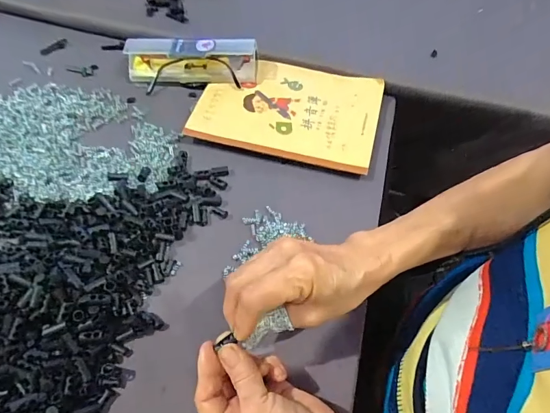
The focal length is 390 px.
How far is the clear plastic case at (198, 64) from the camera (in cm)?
46.3
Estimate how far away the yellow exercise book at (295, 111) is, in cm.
46.0
